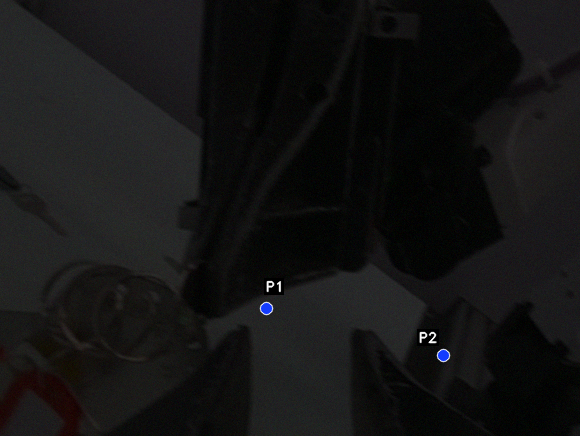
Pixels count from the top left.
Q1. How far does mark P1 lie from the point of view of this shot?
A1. About 59.7 centimeters.

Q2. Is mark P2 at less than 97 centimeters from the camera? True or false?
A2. True.

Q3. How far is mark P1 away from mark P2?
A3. It's about 24.0 centimeters.

